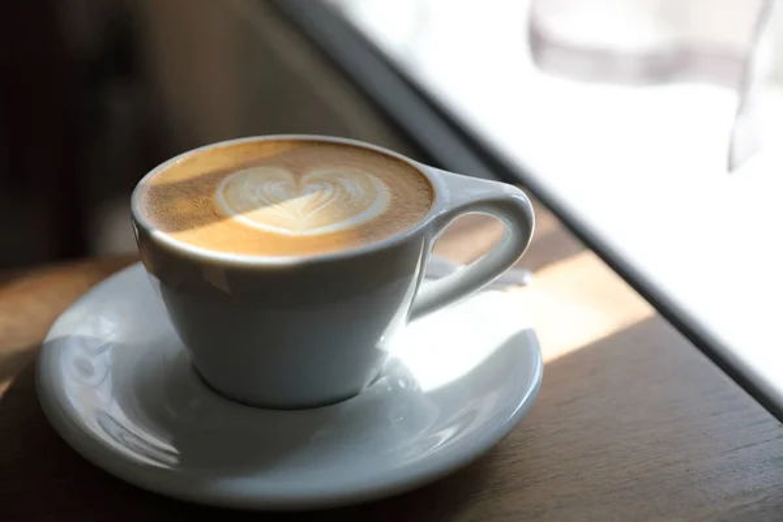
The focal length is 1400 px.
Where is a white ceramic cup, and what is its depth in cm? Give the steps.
Pixel: (320, 292)
Opposite edges: (179, 336), (531, 234)
Apparent size = √((531 - 179)² + (336 - 234)²) = 366 px
True size ≈ 11.0 cm
Distance = focal length · true size / apparent size = 1400 · 11.0 / 366 = 42.1 cm
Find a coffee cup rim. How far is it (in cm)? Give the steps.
Pixel: (279, 260)
Opposite edges: (133, 221), (439, 197)
Apparent size = √((439 - 133)² + (221 - 197)²) = 307 px
True size ≈ 8.9 cm
Distance = focal length · true size / apparent size = 1400 · 8.9 / 307 = 40.6 cm
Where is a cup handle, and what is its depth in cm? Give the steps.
Pixel: (492, 260)
Opposite edges: (414, 319), (501, 183)
Apparent size = √((501 - 414)² + (319 - 183)²) = 161 px
True size ≈ 5.2 cm
Distance = focal length · true size / apparent size = 1400 · 5.2 / 161 = 45.2 cm
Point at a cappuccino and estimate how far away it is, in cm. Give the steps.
Pixel: (285, 197)
Opposite edges: (138, 200), (433, 195)
Apparent size = √((433 - 138)² + (200 - 195)²) = 295 px
True size ≈ 9.3 cm
Distance = focal length · true size / apparent size = 1400 · 9.3 / 295 = 44.1 cm
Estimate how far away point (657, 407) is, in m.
0.451
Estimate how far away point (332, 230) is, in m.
0.423
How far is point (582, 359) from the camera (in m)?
0.477
